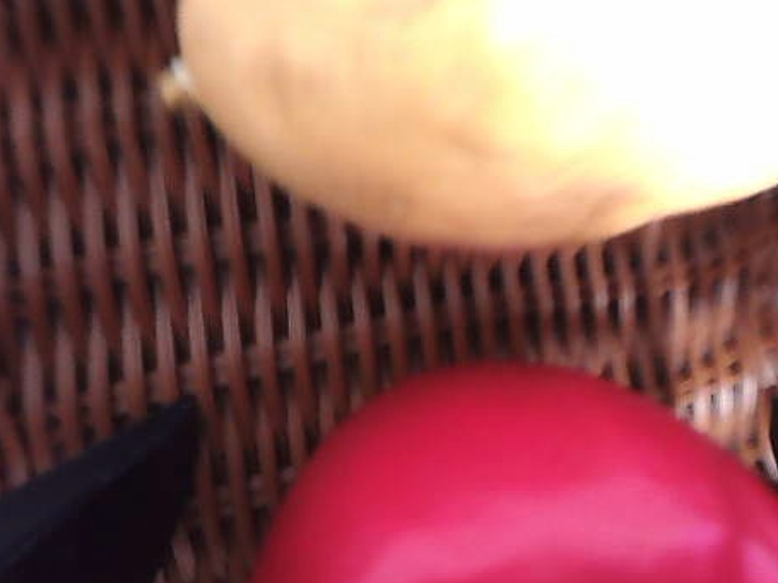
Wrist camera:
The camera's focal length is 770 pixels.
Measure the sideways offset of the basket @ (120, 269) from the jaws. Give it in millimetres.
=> 63mm to the left.
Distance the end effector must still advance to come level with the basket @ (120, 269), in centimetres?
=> Around 1.5cm.
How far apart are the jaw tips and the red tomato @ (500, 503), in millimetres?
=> Around 43mm.
